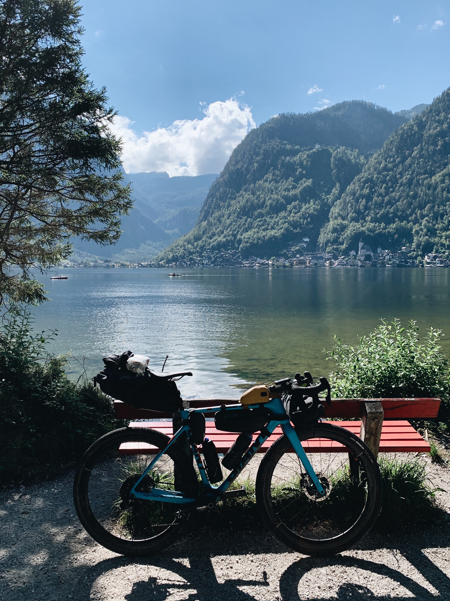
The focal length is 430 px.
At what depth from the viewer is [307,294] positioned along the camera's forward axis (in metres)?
62.4

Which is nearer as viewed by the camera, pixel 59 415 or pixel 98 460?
pixel 98 460

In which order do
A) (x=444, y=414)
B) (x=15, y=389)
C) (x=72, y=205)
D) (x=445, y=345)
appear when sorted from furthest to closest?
(x=445, y=345), (x=72, y=205), (x=444, y=414), (x=15, y=389)

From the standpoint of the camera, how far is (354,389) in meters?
6.41

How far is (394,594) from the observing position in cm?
292

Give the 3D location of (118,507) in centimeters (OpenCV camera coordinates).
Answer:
(-95, 184, 389)

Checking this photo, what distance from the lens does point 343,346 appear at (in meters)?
8.04

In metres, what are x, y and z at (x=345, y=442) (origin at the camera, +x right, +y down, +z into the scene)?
(0.92, 1.09, 3.32)

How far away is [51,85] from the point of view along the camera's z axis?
6797mm

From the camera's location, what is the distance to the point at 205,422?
3553 mm

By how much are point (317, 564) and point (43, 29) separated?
784 cm

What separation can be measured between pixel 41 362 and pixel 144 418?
729cm

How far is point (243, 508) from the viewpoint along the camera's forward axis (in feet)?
12.7

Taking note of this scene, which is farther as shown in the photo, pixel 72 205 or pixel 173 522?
pixel 72 205

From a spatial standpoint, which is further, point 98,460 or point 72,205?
point 72,205

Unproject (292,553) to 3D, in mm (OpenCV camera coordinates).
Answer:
(532, 1984, 3419)

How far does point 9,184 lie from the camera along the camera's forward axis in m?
7.64

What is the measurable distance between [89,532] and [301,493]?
174 cm

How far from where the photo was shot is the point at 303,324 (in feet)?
106

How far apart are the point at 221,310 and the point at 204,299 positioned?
43.6 feet

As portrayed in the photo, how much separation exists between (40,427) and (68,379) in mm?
1117

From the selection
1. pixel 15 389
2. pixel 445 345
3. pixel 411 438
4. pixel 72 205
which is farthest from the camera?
pixel 445 345

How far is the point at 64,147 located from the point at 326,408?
5944 millimetres
